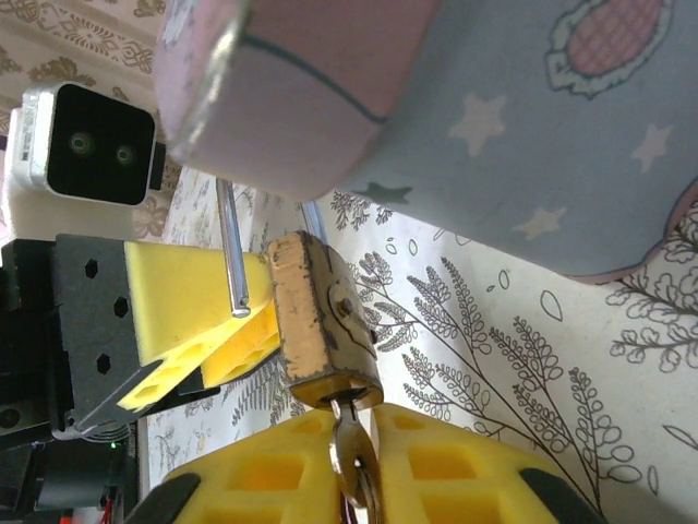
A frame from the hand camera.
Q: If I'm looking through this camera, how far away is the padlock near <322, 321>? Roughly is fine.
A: 0.07 m
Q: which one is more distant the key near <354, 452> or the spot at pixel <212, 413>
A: the spot at pixel <212, 413>
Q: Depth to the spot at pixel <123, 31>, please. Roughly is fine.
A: 0.55 m
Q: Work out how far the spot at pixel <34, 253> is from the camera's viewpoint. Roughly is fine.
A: 0.14 m
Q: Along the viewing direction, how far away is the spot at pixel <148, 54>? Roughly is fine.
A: 0.57 m
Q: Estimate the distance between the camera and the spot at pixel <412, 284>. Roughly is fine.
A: 0.12 m
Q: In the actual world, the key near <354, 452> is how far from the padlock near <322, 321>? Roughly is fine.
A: 0.02 m
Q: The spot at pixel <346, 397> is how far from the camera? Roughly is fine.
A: 0.07 m
